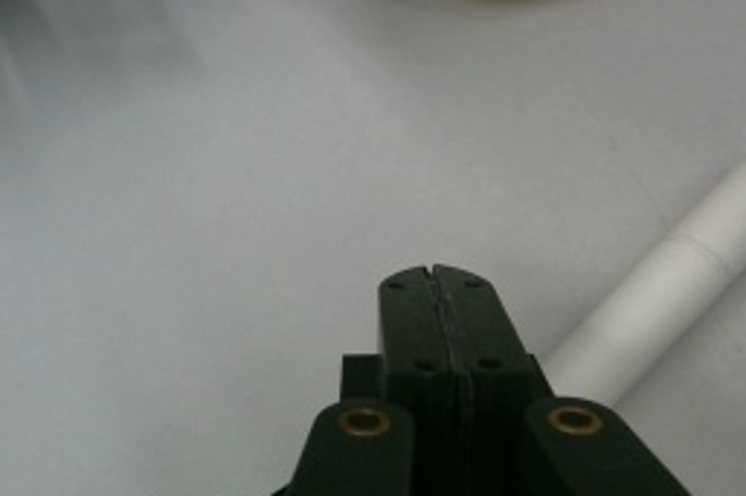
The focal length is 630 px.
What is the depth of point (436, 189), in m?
0.136
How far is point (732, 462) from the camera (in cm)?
9.8
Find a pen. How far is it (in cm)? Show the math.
Location: (692, 271)
Opposite edges: (659, 241), (714, 297)
Apparent span = √((714 - 659)² + (297 - 241)²) = 78 px
Actual span ≈ 1.3 cm
Depth = focal length × actual span / apparent span = 630 × 1.3 / 78 = 10.5 cm
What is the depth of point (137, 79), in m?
0.184
